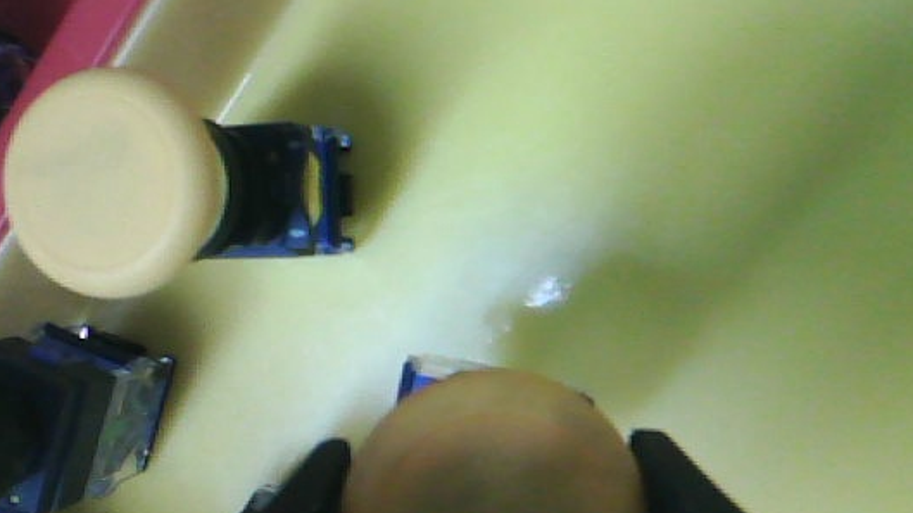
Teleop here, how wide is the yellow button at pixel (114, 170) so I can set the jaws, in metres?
About 0.038 m.
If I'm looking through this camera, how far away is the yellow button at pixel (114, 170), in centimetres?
About 14.3 cm.
